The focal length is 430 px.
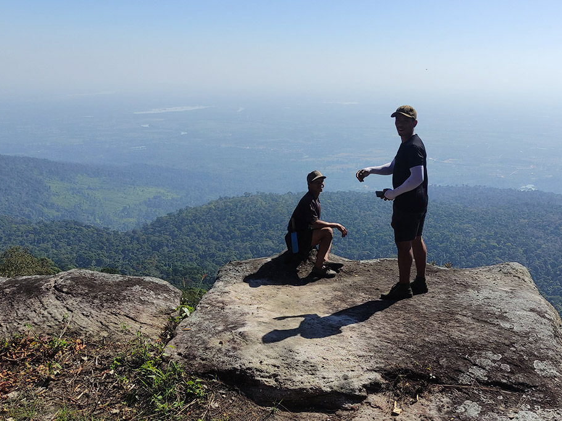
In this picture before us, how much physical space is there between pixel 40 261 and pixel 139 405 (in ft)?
118

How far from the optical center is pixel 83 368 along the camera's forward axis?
13.6ft

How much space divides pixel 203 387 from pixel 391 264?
4.35 metres

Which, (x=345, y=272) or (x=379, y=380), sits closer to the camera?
(x=379, y=380)

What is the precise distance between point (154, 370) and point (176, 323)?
1.20 meters

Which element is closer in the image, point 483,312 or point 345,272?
point 483,312

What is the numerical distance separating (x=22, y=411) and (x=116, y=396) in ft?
2.27

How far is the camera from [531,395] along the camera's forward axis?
348 cm

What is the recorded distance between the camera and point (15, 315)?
16.2 ft

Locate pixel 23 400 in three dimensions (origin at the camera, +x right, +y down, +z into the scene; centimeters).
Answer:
(-214, 160, 374)

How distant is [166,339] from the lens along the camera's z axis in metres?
4.62

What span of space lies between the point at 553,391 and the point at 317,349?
6.83ft

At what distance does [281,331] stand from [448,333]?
176 centimetres

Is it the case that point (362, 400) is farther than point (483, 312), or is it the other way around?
point (483, 312)

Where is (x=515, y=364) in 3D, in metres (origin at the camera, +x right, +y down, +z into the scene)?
(2.19, 1.44, 3.85)

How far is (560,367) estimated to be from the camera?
12.6 ft

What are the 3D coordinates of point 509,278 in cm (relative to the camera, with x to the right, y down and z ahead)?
(343, 103, 622)

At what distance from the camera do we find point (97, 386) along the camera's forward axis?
388cm

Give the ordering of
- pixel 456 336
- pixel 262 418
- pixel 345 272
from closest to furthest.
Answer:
pixel 262 418
pixel 456 336
pixel 345 272

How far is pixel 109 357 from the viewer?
14.0 feet

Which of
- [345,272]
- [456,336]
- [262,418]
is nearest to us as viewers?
[262,418]

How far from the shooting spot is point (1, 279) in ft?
19.0

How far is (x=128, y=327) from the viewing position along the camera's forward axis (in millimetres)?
4869
